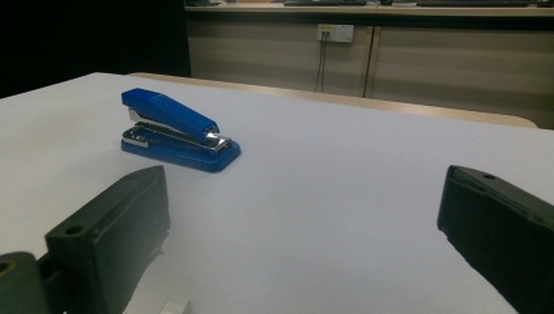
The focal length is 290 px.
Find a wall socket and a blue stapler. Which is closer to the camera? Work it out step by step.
Wall socket: pixel (339, 33), depth ≈ 137.2 cm
Blue stapler: pixel (174, 135), depth ≈ 29.2 cm
Depths: 29.2 < 137.2
Closer to the camera: blue stapler
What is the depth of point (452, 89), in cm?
133.3
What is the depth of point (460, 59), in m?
1.270
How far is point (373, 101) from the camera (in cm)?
49.3
